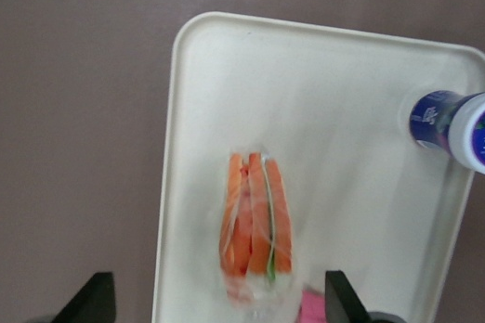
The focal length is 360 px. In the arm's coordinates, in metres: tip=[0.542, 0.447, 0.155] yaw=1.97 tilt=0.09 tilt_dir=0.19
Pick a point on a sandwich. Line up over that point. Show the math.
Sandwich: pixel (255, 230)
Going straight down, the gripper lands at: (236, 188)
Offset right in the image ≈ 0.015 m
Offset up in the image ≈ -0.013 m
Image right, in the arm's axes = (cos(yaw), sin(yaw)) = (cos(1.97), sin(1.97)) = (-0.389, 0.921)
Image up, in the arm's axes = (-sin(yaw), cos(yaw)) = (-0.921, -0.389)
Move = offset right · image right + offset up · image up = 0.015 · (-0.389, 0.921) + (-0.013) · (-0.921, -0.389) = (0.006, 0.019) m
Goal = tip + move = (0.542, 0.447) + (0.006, 0.019) = (0.548, 0.466) m
Length of the move = √(0.006² + 0.019²) = 0.01992 m
Lined up to begin with (within 0.02 m)? 0.01992 < 0.02, so yes
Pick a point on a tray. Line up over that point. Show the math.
Tray: pixel (334, 96)
Going straight down, the gripper lands at: (236, 188)
Offset right in the image ≈ 0.082 m
Offset up in the image ≈ 0.064 m
Image right, in the arm's axes = (cos(yaw), sin(yaw)) = (cos(1.97), sin(1.97)) = (-0.389, 0.921)
Image up, in the arm's axes = (-sin(yaw), cos(yaw)) = (-0.921, -0.389)
Move = offset right · image right + offset up · image up = 0.082 · (-0.389, 0.921) + 0.064 · (-0.921, -0.389) = (-0.091, 0.051) m
Goal = tip + move = (0.542, 0.447) + (-0.091, 0.051) = (0.451, 0.498) m
Length of the move = √((-0.091)² + 0.051²) = 0.104 m
Lined up to begin with (within 0.02 m)? 0.104 ≥ 0.02, so no
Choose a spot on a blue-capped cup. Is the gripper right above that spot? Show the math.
Blue-capped cup: pixel (483, 132)
Going straight down, the gripper lands at: (236, 188)
Offset right in the image ≈ 0.160 m
Offset up in the image ≈ 0.045 m
Image right, in the arm's axes = (cos(yaw), sin(yaw)) = (cos(1.97), sin(1.97)) = (-0.389, 0.921)
Image up, in the arm's axes = (-sin(yaw), cos(yaw)) = (-0.921, -0.389)
Move = offset right · image right + offset up · image up = 0.160 · (-0.389, 0.921) + 0.045 · (-0.921, -0.389) = (-0.104, 0.130) m
Goal = tip + move = (0.542, 0.447) + (-0.104, 0.130) = (0.438, 0.577) m
Length of the move = √((-0.104)² + 0.130²) = 0.166 m
Lined up (within 0.02 m)? 0.166 ≥ 0.02, so no
